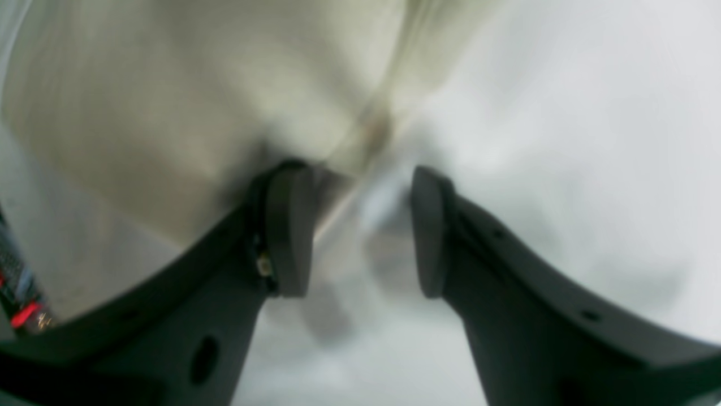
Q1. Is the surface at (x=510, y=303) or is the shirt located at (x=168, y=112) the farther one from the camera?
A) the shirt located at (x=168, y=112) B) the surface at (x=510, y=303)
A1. A

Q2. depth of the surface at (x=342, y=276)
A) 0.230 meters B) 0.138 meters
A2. B

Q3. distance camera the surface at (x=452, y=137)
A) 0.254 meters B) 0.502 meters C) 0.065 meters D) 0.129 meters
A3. D

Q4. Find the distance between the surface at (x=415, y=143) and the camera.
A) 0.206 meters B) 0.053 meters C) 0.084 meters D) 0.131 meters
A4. D

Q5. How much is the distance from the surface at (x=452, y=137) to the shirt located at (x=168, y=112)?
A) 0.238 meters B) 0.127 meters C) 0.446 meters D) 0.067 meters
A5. B

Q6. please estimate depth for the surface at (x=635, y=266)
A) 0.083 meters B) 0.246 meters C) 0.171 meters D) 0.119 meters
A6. D

